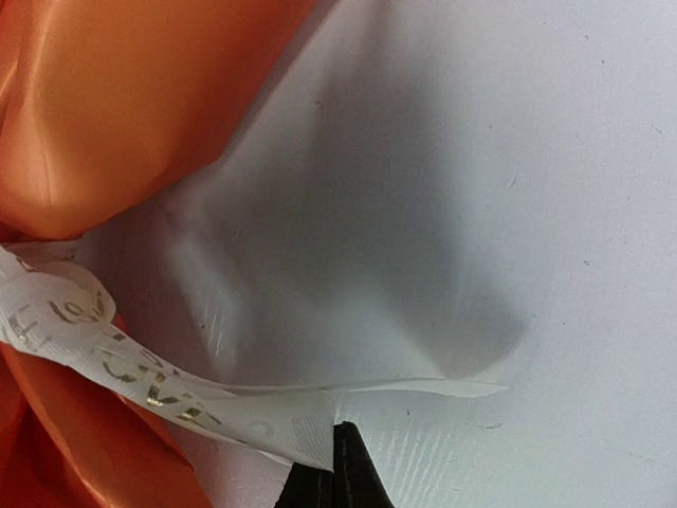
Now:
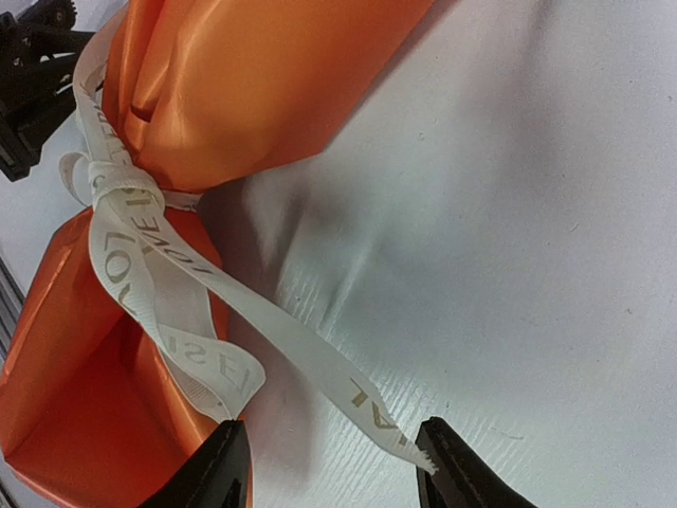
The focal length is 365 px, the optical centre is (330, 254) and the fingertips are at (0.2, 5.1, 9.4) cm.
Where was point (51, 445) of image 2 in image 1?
out of view
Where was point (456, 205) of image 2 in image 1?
[373, 179]
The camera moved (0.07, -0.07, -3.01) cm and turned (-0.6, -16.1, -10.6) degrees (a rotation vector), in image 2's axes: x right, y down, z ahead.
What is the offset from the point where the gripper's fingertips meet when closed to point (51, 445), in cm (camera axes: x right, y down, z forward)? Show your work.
Same point in image 1: out of view, so can't triangulate
Depth by eye ~ 10.7 cm
Right of the camera ~ -11.7 cm
Down from the camera ~ 8.0 cm
From the fingertips = (right, down, depth) - fingertips = (-11.7, 8.0, 10.7) - (0.2, 5.1, 9.4) = (-11.9, 2.9, 1.3) cm
Would the fingertips close on that exact spot? no
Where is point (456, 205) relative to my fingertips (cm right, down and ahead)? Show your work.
Same point in image 1: (373, 179)
Lens distortion: too large to triangulate
Depth by eye ~ 14.4 cm
Right of the camera ~ 5.2 cm
Down from the camera ~ -2.0 cm
From the fingertips = (right, down, depth) - fingertips = (5.2, -2.0, 14.4) - (0.2, 5.1, 9.4) = (5.0, -7.1, 5.0) cm
Would the fingertips close on that exact spot? no
